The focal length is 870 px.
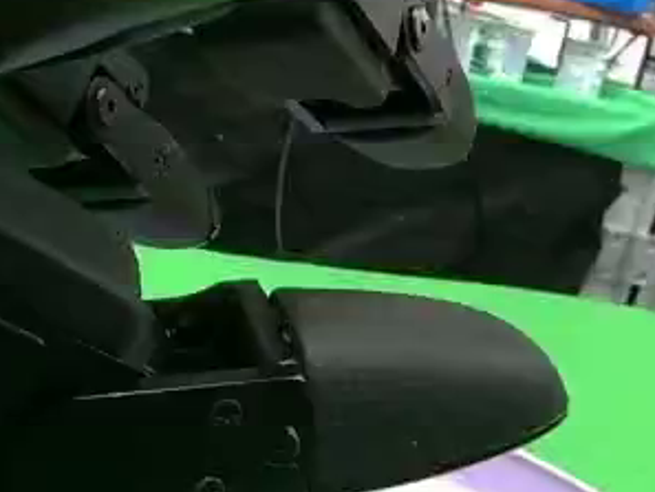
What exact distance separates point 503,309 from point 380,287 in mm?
72

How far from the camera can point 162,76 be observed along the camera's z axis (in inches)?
34.40

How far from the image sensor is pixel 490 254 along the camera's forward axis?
3.191ft

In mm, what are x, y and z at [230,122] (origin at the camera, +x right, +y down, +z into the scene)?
(-101, -129, 896)

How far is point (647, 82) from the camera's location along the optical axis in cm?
142.4

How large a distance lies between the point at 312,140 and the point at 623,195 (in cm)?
35.1

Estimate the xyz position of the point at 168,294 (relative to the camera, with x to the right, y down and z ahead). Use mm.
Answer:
(-77, 23, 419)

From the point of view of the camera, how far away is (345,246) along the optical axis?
3.130 ft

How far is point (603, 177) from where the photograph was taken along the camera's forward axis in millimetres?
955

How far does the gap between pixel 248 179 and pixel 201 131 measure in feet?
0.232

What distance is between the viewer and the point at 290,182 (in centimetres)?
92.4

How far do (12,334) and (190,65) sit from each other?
81.3cm

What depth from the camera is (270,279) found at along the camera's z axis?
1.538ft

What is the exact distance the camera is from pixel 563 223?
0.969 metres

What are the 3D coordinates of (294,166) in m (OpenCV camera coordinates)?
(-0.035, -0.084, 0.918)

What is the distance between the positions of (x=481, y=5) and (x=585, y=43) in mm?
129

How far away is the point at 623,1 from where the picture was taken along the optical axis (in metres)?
1.004
